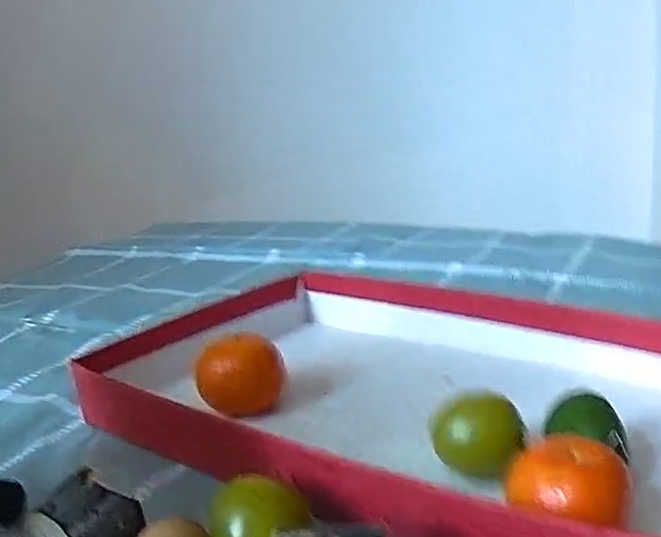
- Which is closer to the camera if you compare the spot at pixel x=438, y=177 and the spot at pixel x=535, y=528?
- The spot at pixel x=535, y=528
- In this picture, how far from the camera is the spot at pixel x=396, y=121?
- 100.5 cm
- Where along the depth axis is the spot at pixel x=452, y=192, counting from the camera?
- 100.9 cm
- the depth at the spot at pixel x=11, y=8?
- 110.1 cm
